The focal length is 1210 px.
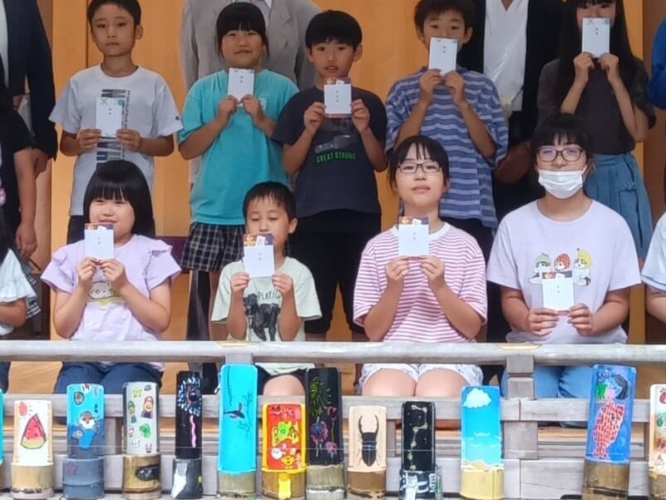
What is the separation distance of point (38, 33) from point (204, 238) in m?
1.06

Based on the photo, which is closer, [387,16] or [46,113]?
[46,113]

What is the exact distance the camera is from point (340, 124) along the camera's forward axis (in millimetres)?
4311

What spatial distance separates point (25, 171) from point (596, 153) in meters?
2.00

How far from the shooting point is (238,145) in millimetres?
4435

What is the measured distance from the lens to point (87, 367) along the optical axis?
3716 mm

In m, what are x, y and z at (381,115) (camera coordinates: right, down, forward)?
(0.17, -0.49, 4.38)

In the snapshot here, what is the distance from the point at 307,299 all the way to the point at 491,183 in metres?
0.96

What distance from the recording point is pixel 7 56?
4.59 m

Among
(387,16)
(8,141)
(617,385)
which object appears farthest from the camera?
(387,16)

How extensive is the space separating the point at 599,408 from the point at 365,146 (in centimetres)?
177

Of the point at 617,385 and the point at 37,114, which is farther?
the point at 37,114

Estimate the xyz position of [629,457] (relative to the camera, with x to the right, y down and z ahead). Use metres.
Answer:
(0.68, 0.48, 2.78)

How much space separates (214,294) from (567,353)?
1.89 m

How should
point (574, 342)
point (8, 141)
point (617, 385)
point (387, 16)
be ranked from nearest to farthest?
point (617, 385), point (574, 342), point (8, 141), point (387, 16)

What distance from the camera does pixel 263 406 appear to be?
2.80 meters

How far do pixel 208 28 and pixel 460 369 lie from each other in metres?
2.00

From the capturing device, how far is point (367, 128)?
4.25 metres

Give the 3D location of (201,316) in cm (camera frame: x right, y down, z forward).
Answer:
(-49, 25, 458)

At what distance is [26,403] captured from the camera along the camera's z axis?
2.89 m

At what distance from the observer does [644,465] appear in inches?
109

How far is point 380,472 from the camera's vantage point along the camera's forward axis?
9.16 feet
